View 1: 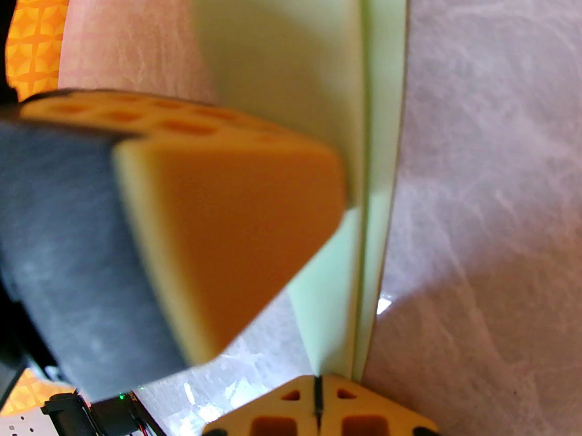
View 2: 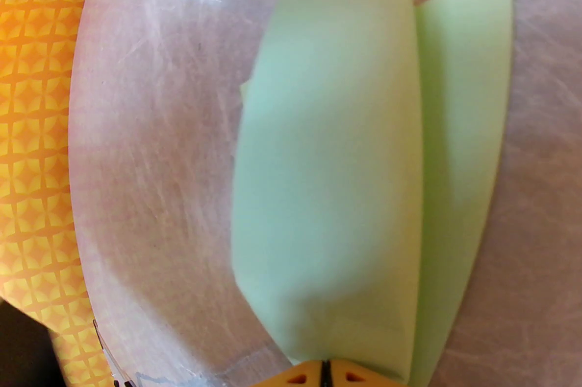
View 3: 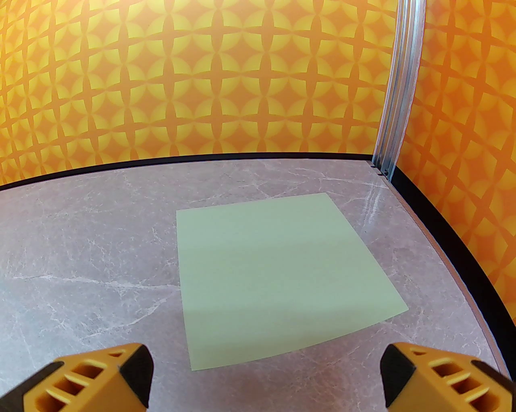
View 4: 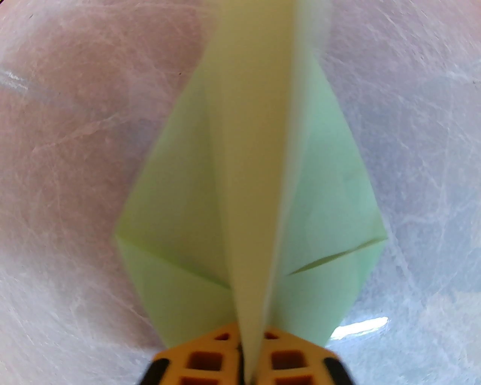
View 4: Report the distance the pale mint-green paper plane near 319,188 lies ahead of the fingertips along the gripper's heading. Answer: 22 mm
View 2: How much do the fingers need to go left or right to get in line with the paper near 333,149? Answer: right by 1 mm
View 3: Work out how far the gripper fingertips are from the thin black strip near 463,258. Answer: 310 mm
